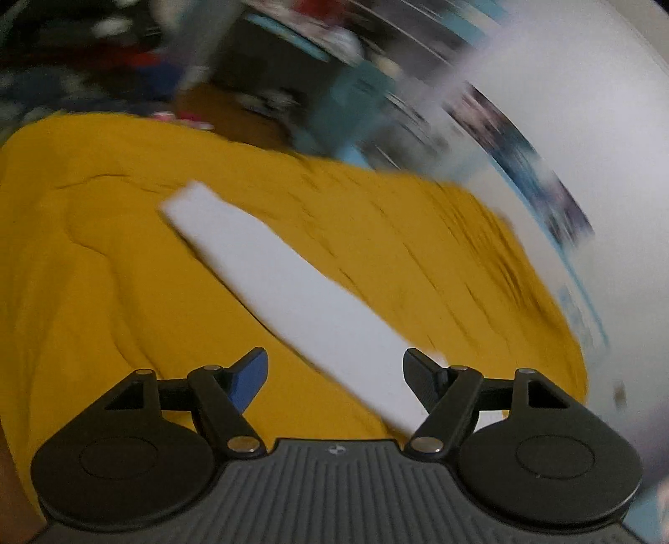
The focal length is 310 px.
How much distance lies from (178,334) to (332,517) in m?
0.248

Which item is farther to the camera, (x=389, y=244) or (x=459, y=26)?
(x=459, y=26)

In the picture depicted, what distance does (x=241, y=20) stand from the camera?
1582mm

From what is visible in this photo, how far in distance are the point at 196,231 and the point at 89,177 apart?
0.144m

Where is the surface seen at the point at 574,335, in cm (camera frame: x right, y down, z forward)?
(160.4, 36.1, 162.6)

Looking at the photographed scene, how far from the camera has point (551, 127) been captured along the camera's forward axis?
158.9cm

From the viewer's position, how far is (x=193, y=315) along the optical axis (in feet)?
0.890

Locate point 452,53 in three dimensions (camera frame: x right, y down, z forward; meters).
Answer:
(0.815, -1.588, 1.639)

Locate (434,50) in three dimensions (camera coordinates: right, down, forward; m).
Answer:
(0.715, -1.664, 1.724)

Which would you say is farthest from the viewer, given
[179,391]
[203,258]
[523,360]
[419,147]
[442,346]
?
[419,147]

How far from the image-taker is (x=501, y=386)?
0.089m

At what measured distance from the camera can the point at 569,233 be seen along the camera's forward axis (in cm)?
163.1

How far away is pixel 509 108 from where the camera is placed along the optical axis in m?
1.730

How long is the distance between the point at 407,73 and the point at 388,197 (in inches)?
64.76

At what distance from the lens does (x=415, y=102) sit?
1929mm

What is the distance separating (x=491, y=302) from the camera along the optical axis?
1.198m

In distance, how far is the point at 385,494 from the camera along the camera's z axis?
4.9 cm

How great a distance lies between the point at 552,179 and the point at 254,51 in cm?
242.0

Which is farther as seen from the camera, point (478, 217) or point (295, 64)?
point (295, 64)

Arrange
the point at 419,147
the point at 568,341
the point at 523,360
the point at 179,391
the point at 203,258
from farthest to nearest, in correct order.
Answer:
the point at 419,147 → the point at 568,341 → the point at 523,360 → the point at 203,258 → the point at 179,391

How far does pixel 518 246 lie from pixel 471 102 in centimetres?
113.9

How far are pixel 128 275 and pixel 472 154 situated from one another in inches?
88.36
